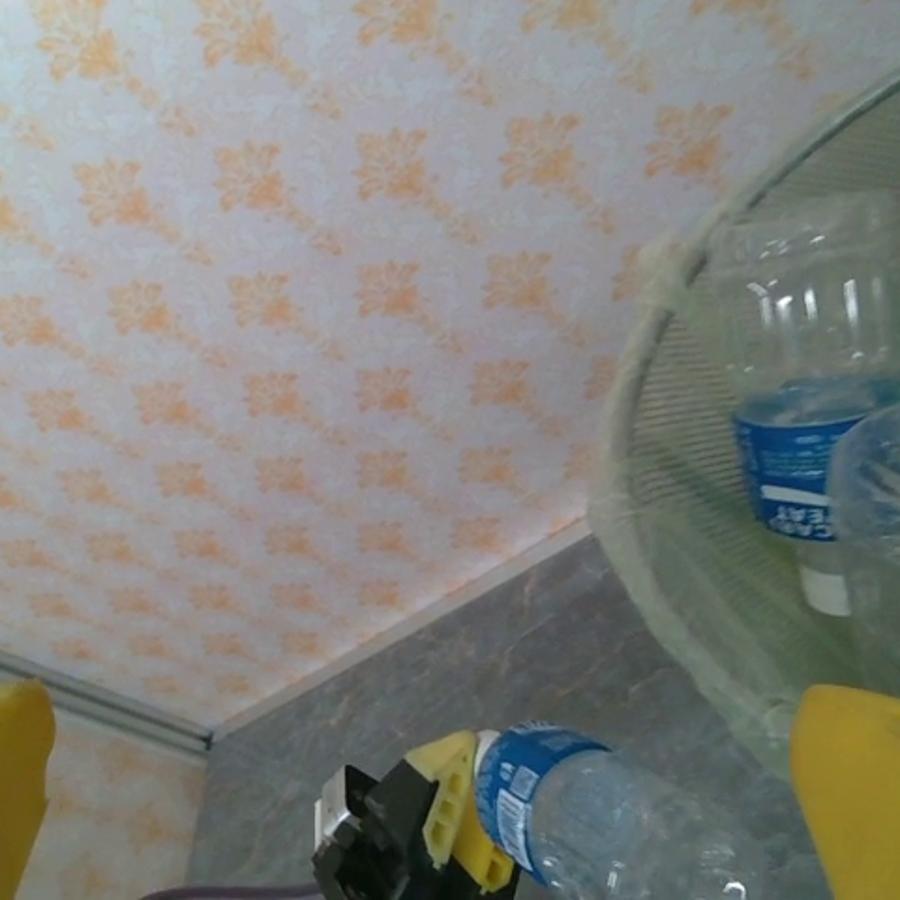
To move the held bottle seen at (612, 827) closer to the middle of the picture, which way would it have to go, right or left? Return JSON.
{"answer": "left"}
Would the bin seen at (640, 450) sit on the left once the photo is rotated through 180 degrees? Return JSON.
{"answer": "yes"}
Does moving the held bottle seen at (612, 827) to the image centre require increasing its x-coordinate? Return JSON.
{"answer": "no"}
